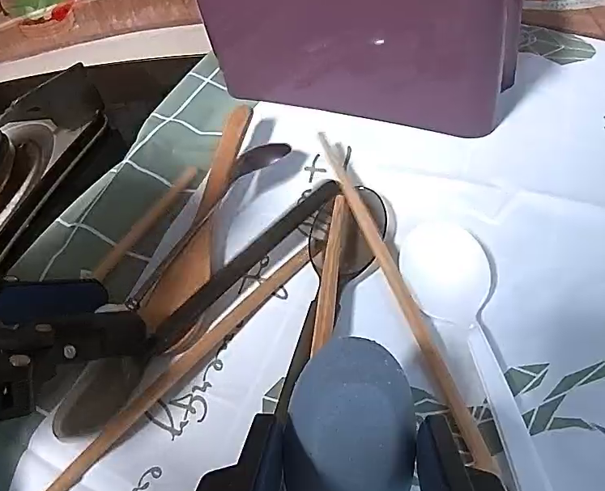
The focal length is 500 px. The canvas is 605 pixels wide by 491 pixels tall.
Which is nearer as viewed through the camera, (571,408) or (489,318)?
(571,408)

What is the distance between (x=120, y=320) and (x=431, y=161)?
16.5cm

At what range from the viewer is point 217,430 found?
17.8cm

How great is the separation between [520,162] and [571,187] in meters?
0.029

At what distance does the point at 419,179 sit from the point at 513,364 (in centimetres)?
10.6

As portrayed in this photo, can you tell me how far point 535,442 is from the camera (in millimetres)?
147

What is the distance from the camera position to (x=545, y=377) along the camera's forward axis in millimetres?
162

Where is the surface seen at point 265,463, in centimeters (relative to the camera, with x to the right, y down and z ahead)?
(-0.8, 4.5, 9.7)

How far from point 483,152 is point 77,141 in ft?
0.862

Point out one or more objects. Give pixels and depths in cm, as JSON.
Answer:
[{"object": "purple utensil caddy", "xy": [351, 33], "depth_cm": 23.6}, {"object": "blue rice spoon", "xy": [347, 423], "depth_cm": 11.4}, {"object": "wooden spoon", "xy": [229, 145], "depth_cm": 28.2}, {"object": "white spoon", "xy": [445, 260], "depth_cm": 20.4}, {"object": "black stick", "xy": [254, 251], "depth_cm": 22.5}]

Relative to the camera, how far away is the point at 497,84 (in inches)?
8.96

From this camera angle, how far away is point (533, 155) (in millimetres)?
235

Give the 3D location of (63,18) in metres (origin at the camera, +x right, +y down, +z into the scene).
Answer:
(-0.283, -0.272, 0.496)

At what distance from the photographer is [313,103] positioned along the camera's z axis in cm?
28.5

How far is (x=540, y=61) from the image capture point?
0.291 m

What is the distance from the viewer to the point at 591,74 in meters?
0.274

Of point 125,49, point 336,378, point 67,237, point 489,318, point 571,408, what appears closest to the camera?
point 336,378

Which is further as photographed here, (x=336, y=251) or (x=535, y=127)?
(x=535, y=127)
